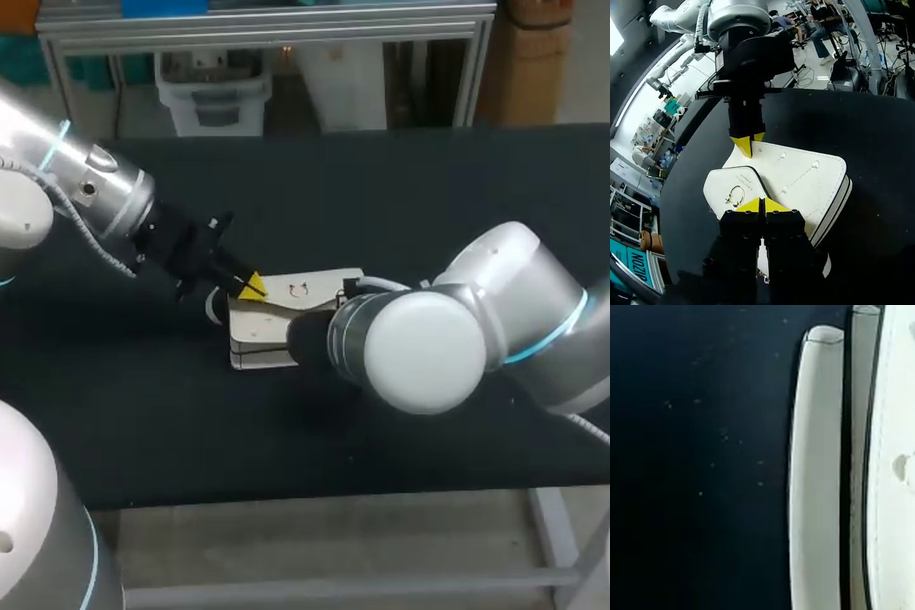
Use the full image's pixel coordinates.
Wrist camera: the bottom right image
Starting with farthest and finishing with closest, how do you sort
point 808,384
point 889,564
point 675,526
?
point 808,384 → point 675,526 → point 889,564

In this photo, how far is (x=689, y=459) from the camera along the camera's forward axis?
120 millimetres

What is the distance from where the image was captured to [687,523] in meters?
0.114

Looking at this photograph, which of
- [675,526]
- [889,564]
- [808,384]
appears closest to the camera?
[889,564]

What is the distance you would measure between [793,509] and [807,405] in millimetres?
46

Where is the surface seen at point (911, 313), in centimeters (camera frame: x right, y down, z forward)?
(4.6, -5.4, 9.8)

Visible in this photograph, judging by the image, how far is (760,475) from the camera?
0.417ft

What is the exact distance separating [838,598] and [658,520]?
0.079 m

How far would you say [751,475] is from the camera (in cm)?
12.6

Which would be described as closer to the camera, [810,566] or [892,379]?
[892,379]

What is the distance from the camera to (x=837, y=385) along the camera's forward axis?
149 mm

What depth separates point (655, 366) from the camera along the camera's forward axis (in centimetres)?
12.5

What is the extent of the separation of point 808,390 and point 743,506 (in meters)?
0.059

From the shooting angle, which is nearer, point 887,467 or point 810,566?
point 887,467

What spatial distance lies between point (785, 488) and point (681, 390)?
0.196 feet

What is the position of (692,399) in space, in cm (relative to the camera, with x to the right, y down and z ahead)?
(-3.0, -2.4, 12.6)

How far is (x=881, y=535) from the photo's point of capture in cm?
8.4

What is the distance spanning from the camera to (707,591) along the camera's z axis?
4.28 inches

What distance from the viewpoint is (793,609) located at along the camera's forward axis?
11.4 cm

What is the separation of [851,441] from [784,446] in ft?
0.101

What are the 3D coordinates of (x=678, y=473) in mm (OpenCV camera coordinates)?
(-32, 4, 117)

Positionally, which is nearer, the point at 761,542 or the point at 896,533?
the point at 896,533

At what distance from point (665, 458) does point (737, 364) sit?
4.9 centimetres
